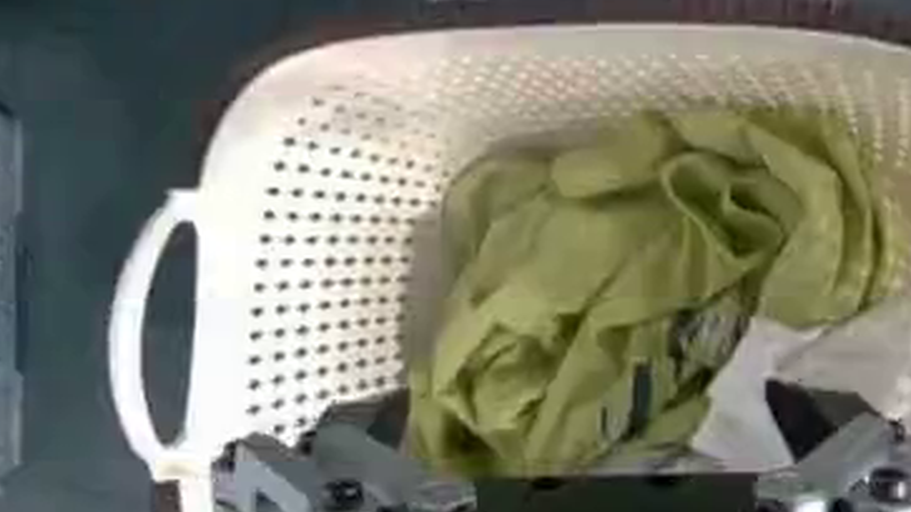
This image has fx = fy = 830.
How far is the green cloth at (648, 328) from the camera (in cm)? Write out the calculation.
Actual size ≈ 13.3 cm
Edge pixels: (596, 140), (680, 440)
Apparent size = √((680 - 596)² + (440 - 140)²) = 312 px
Distance = focal length · actual size / apparent size = 830 · 13.3 / 312 = 35.4 cm
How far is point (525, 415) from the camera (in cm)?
38.1
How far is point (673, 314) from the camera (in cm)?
35.3
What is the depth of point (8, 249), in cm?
60.6
